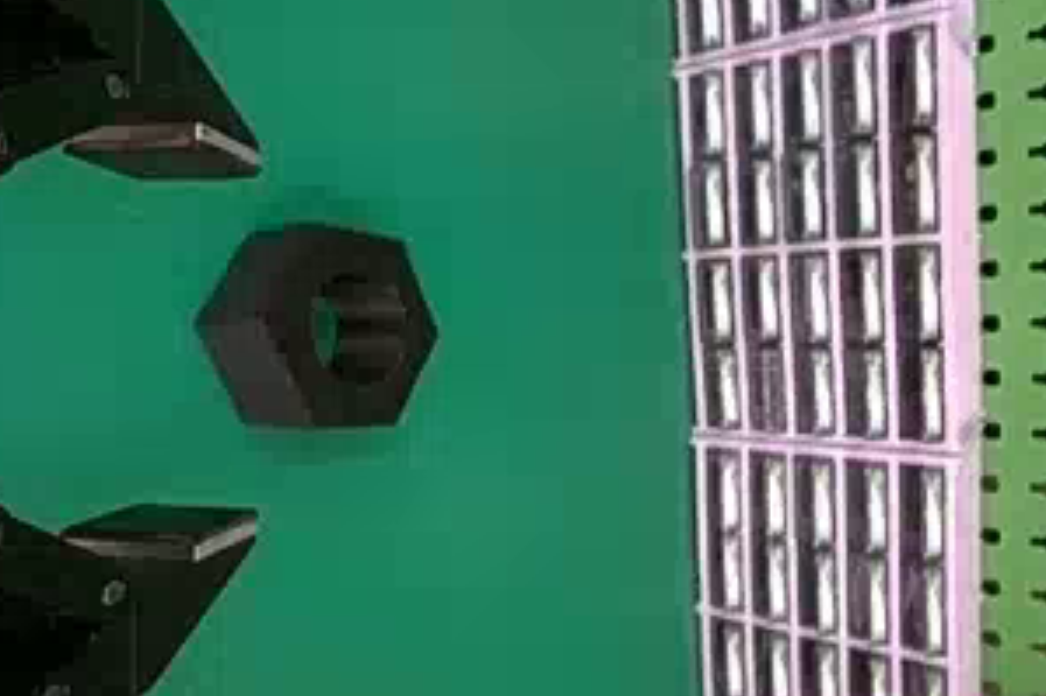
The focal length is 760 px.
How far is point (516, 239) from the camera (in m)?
0.49
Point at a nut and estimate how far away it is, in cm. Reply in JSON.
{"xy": [281, 327], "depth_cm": 29.5}
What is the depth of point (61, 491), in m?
0.27
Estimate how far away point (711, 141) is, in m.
0.66
